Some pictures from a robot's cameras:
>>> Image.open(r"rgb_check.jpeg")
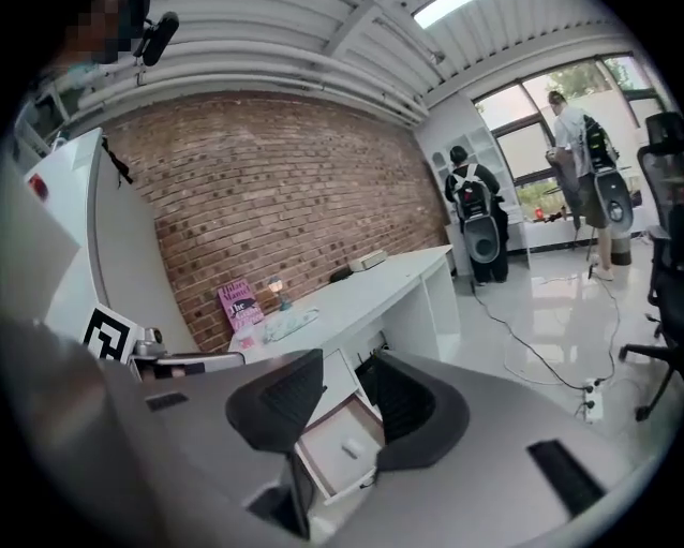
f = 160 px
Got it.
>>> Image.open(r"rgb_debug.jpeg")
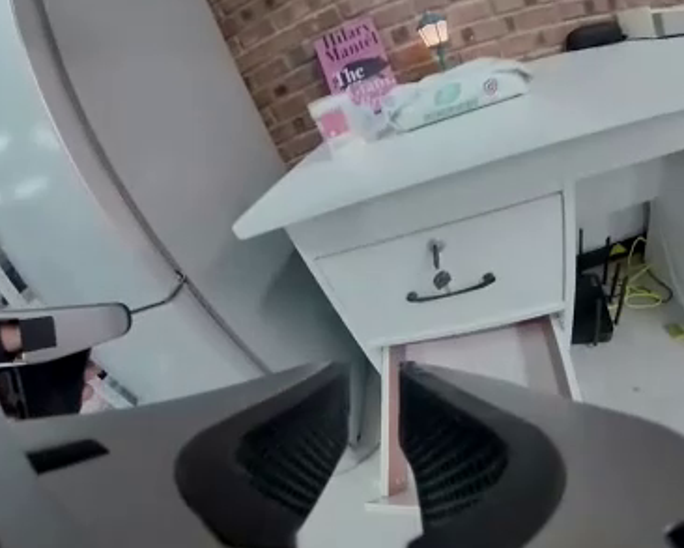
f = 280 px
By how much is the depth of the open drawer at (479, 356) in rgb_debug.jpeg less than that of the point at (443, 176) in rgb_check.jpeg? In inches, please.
60.3
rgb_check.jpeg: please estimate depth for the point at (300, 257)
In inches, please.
39.6
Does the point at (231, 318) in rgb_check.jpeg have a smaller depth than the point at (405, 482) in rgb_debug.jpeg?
no
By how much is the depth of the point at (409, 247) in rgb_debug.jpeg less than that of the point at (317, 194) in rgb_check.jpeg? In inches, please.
30.8
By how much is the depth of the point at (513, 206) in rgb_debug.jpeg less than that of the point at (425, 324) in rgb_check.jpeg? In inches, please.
21.9
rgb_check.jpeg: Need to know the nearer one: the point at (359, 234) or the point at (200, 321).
point at (200, 321)
